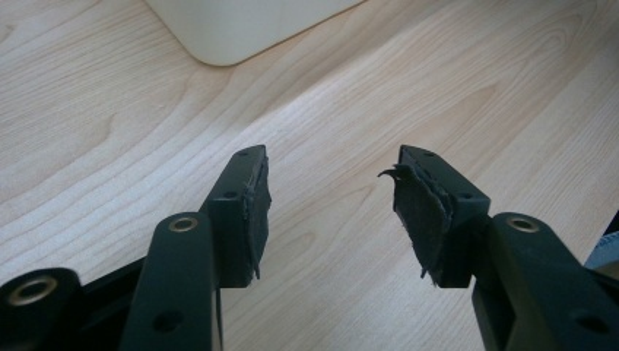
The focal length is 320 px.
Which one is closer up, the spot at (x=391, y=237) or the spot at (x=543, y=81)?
the spot at (x=391, y=237)
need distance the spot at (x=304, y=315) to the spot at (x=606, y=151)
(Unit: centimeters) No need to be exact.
26 cm
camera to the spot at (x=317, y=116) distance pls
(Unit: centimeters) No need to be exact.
21 cm
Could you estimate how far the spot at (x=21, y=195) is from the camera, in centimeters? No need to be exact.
16 cm
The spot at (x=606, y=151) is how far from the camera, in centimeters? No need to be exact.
24 cm
